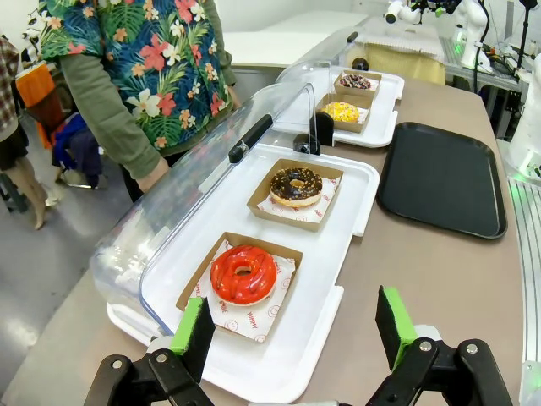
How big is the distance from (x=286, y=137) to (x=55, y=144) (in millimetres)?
2128

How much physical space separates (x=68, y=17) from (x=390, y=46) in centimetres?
154.2

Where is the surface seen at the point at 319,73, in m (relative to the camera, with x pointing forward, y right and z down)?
(0.609, 0.106, -0.288)

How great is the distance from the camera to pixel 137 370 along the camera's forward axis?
0.300 ft

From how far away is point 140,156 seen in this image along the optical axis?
605 millimetres

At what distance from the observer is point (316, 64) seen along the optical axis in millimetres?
620

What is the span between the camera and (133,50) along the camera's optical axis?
0.55 m

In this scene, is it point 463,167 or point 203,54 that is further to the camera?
point 203,54

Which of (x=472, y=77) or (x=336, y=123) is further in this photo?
(x=472, y=77)

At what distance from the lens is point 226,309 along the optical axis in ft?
1.34

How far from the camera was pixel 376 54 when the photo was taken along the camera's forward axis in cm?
149.3

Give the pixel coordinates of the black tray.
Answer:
(441, 176)

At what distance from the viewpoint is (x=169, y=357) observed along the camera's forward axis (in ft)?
0.30

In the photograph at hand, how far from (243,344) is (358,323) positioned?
15.7 cm

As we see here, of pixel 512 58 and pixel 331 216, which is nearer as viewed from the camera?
pixel 331 216

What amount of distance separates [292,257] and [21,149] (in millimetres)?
2182

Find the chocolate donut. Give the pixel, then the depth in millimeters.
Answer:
(296, 186), 553 millimeters

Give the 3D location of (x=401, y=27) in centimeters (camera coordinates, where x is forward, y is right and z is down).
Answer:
(173.8, 91.6, -125.4)

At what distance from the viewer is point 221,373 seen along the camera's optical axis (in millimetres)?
337
